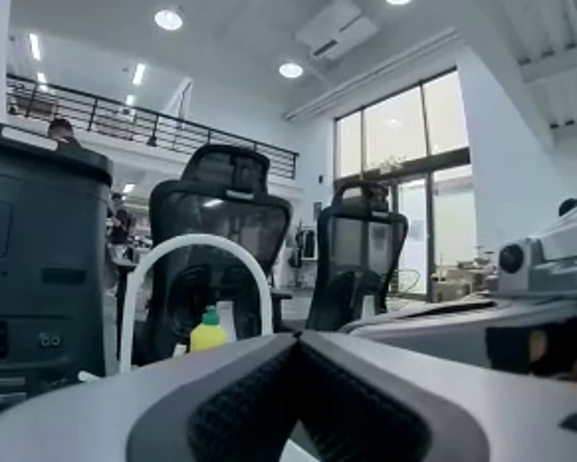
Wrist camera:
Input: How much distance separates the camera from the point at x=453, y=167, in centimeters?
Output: The depth is 469.4 cm.
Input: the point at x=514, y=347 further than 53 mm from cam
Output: yes
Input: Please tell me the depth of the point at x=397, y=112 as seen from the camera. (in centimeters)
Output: I'd estimate 551.6 cm.
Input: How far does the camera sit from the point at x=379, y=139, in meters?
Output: Depth: 5.858 m.
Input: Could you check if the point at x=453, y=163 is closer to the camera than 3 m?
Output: no
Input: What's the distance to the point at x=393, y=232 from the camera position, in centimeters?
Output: Around 131.4 cm.
